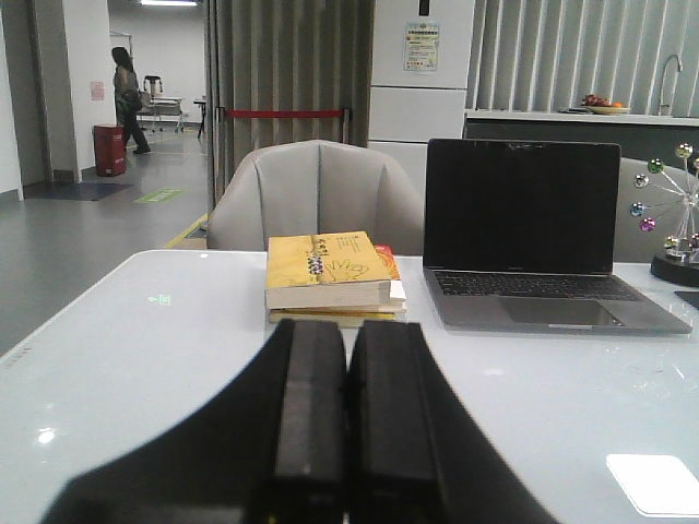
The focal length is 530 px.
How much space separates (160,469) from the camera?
0.066 m

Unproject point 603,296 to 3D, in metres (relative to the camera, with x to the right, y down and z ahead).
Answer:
(0.355, 0.082, 0.757)

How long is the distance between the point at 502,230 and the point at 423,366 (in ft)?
2.585

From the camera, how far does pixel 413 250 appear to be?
113.5cm

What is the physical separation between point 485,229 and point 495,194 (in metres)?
0.057

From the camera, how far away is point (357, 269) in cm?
65.9

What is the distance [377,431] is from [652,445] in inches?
18.45

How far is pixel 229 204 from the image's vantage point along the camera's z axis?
1.137m

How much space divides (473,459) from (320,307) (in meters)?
0.559

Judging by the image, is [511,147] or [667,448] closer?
[667,448]

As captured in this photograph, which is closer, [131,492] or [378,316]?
[131,492]

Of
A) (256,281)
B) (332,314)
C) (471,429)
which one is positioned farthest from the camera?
(256,281)

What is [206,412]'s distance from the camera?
0.081m

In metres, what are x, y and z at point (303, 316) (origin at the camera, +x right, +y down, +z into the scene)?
(-0.057, 0.095, 0.647)

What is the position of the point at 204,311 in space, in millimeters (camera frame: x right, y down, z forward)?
(-189, 96, 696)

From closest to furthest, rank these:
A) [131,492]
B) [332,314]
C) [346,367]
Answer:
[131,492]
[346,367]
[332,314]

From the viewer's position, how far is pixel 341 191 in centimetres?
125.2

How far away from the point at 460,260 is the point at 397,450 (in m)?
0.799

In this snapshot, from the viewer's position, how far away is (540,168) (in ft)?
2.761

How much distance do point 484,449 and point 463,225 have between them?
79.0 cm

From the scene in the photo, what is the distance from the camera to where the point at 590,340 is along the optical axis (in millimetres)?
639

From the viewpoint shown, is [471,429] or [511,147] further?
[511,147]

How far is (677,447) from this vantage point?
0.448m
